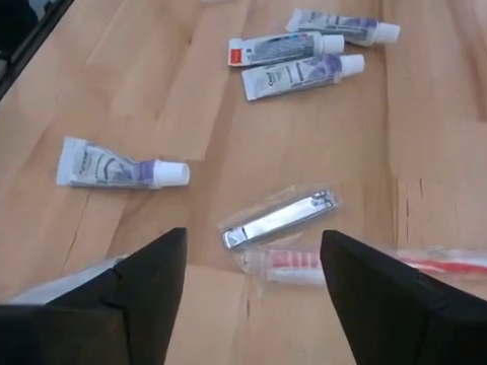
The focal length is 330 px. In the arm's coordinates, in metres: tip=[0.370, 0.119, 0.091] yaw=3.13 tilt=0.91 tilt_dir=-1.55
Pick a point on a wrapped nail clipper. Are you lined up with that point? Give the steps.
Wrapped nail clipper: pixel (278, 217)
Spot straight below the gripper: (254, 305)
Gap right in the picture ≈ 0.017 m
Gap up in the picture ≈ 0.053 m
Picture right, in the arm's axes = (cos(yaw), sin(yaw)) = (cos(3.13), sin(3.13)) = (-1.000, 0.012)
Picture up, in the arm's axes = (-sin(yaw), cos(yaw)) = (-0.012, -1.000)
Move = gap right × picture right + gap up × picture up = 0.017 × (-1.000, 0.012) + 0.053 × (-0.012, -1.000) = (-0.018, -0.053) m
Target = tip + move = (0.370, 0.119) + (-0.018, -0.053) = (0.352, 0.066) m
Distance to move = √((-0.018)² + (-0.053)²) = 0.056 m
Lined up (within 0.02 m)? 0.056 ≥ 0.02, so no
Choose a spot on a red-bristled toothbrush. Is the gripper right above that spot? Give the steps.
Red-bristled toothbrush: pixel (463, 268)
Spot straight below the gripper: (254, 305)
Gap right in the picture ≈ 0.130 m
Gap up in the picture ≈ 0.022 m
Picture right, in the arm's axes = (cos(yaw), sin(yaw)) = (cos(3.13), sin(3.13)) = (-1.000, 0.012)
Picture up, in the arm's axes = (-sin(yaw), cos(yaw)) = (-0.012, -1.000)
Move = gap right × picture right + gap up × picture up = 0.130 × (-1.000, 0.012) + 0.022 × (-0.012, -1.000) = (-0.130, -0.020) m
Target = tip + move = (0.370, 0.119) + (-0.130, -0.020) = (0.240, 0.099) m
Distance to move = √((-0.130)² + (-0.020)²) = 0.132 m
Lined up (within 0.02 m)? 0.132 ≥ 0.02, so no
